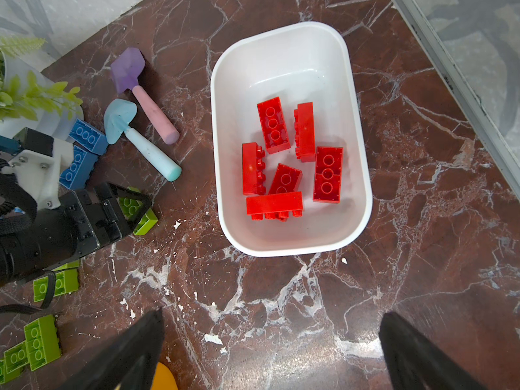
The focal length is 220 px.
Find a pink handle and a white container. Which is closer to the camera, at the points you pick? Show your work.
Pink handle: at (142, 96), depth: about 34.5 cm
White container: at (288, 40), depth: about 27.2 cm
Compare the depths: 27.2 < 34.5
Closer: white container
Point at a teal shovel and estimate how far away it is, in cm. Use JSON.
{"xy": [139, 139], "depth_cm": 33.6}
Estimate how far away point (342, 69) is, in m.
0.249
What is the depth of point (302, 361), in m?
0.272
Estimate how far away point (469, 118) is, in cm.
26.4
